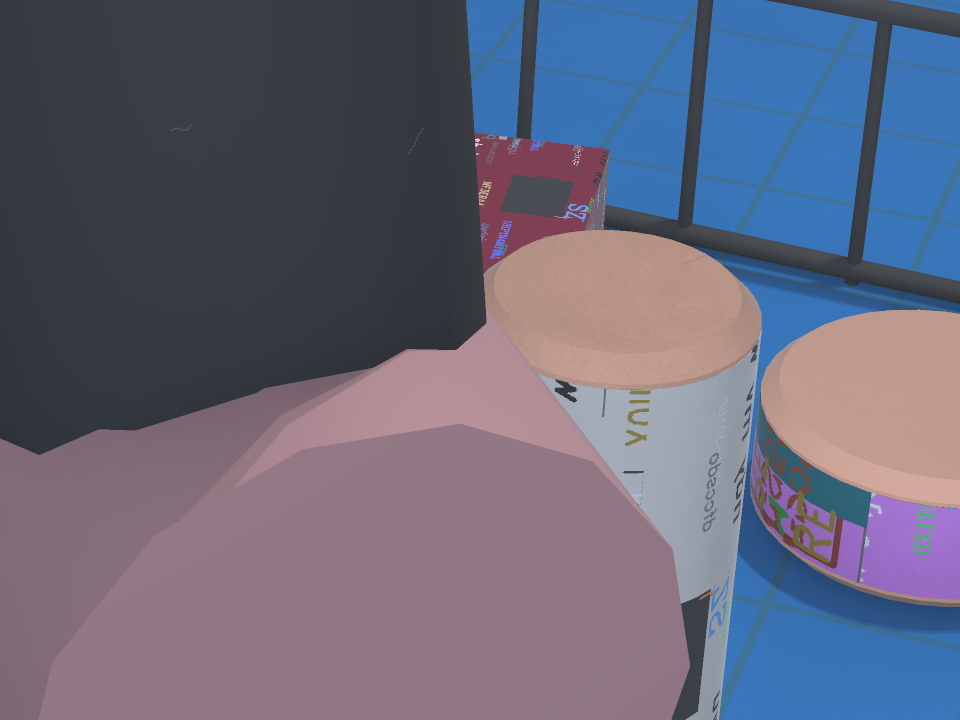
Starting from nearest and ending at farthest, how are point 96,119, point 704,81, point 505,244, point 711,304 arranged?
point 96,119 → point 711,304 → point 505,244 → point 704,81

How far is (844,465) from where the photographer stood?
68.4 cm

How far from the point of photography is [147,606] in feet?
1.158

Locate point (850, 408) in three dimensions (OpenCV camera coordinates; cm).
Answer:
(8.7, 1.1, 70.1)

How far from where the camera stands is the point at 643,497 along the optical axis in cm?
53.5

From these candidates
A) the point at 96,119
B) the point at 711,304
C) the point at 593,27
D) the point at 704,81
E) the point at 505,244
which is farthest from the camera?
the point at 593,27

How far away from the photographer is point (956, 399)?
70.7 cm

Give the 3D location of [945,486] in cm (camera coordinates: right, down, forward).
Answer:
(10.5, 2.9, 67.6)

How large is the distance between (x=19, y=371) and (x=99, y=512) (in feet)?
0.075

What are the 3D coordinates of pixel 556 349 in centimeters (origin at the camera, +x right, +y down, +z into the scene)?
(1.3, -0.2, 52.6)

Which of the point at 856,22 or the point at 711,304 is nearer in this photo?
the point at 711,304

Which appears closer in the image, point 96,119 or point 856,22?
point 96,119

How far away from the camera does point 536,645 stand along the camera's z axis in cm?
37.9

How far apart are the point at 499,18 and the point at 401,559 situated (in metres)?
0.615

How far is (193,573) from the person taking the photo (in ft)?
1.158

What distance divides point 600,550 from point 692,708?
0.200m

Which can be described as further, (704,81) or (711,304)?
(704,81)

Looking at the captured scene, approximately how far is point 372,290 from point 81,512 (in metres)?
0.044

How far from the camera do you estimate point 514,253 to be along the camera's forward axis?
1.813ft

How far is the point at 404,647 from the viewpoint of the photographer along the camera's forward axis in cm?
37.1

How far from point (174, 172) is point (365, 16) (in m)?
0.028

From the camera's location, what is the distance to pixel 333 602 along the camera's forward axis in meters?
0.363

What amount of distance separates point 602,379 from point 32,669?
0.603 ft
